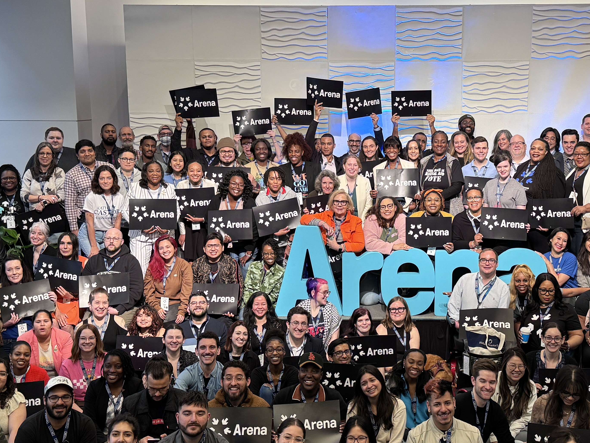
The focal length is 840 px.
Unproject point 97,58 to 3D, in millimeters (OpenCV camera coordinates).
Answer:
(-2883, -2399, 12699)

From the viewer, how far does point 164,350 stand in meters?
6.68

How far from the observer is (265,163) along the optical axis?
31.6 ft

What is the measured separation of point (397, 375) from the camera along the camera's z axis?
6.39 m

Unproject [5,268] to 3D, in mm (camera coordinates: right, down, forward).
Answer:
(-2639, 432, 7969)

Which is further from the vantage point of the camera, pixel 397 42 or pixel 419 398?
pixel 397 42

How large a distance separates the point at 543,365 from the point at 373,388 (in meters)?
1.46

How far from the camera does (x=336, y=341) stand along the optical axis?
6497 mm

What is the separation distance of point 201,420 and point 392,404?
1.38m

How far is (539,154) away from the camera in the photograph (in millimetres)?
8797

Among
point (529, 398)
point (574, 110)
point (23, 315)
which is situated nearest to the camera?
point (529, 398)

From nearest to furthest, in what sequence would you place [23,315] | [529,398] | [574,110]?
1. [529,398]
2. [23,315]
3. [574,110]

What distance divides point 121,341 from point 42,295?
3.94 ft

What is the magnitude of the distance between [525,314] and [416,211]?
1.95 metres

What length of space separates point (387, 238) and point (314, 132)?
3065mm

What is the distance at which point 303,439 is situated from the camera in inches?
215

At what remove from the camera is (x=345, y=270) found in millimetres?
8010

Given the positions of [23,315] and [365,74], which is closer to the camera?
[23,315]

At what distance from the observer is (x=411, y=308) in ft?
25.9

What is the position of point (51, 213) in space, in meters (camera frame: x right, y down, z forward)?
(-2.52, -0.09, 9.01)

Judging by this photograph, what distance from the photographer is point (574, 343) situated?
269 inches

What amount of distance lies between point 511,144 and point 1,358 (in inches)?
228

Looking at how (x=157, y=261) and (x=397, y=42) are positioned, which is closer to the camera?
(x=157, y=261)
